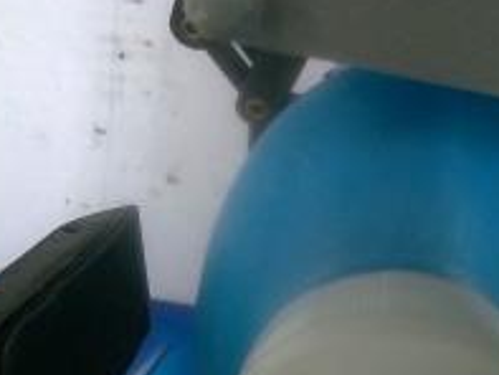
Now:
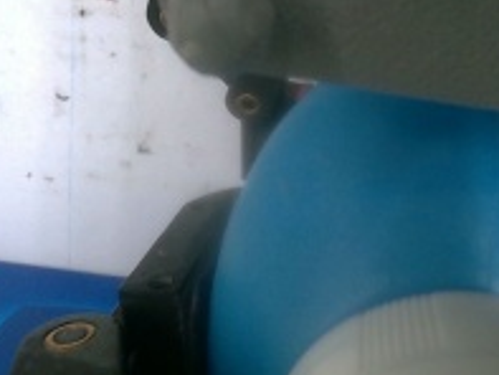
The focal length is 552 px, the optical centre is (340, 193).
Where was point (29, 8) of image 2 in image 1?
[74, 52]
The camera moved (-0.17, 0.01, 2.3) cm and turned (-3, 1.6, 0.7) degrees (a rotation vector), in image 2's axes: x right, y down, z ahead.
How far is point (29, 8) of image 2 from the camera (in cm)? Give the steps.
In image 1: (74, 52)
Lens distortion: small
Corrected for the turn = (74, 52) rotated by (3, -1.6, -0.7) degrees = (49, 22)
Shift in x = 49 - 29 = 20 px
Pixels from centre = 49 - 340 = -291 px
Depth = (focal length * move right - pixels from centre * move ahead) / shift = (552 * (-0.17) - (-291) * 2.3) / 20 = (-93.84 - (-669.3)) / 20 = 575.46 / 20 = 28.8 cm
